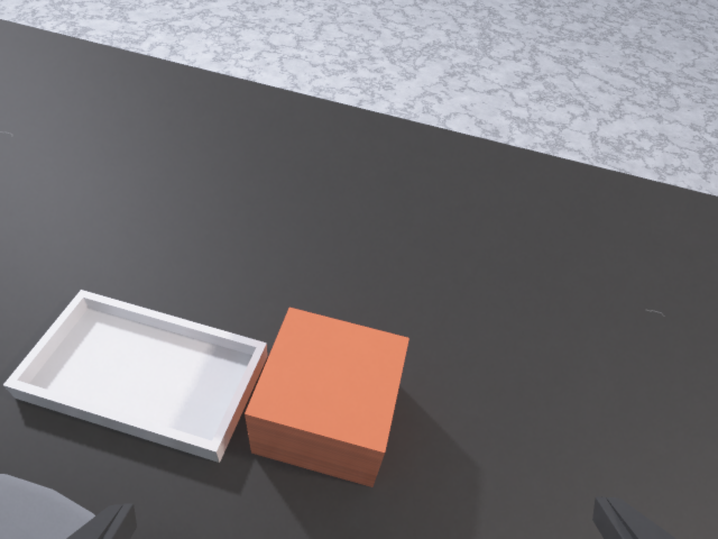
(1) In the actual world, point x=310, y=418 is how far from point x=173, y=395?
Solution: Around 3 inches.
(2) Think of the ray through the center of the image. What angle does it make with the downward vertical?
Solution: Around 41 deg.
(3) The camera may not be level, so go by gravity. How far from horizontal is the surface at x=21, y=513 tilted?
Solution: Around 28 deg.
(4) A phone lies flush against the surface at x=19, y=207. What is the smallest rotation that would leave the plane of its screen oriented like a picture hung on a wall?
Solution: Around 90 deg.
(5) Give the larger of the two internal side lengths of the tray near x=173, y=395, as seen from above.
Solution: Around 3 inches.
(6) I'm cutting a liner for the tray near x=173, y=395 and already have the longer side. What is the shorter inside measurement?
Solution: Around 2 inches.
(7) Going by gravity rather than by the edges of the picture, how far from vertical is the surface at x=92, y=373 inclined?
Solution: Around 90 deg.
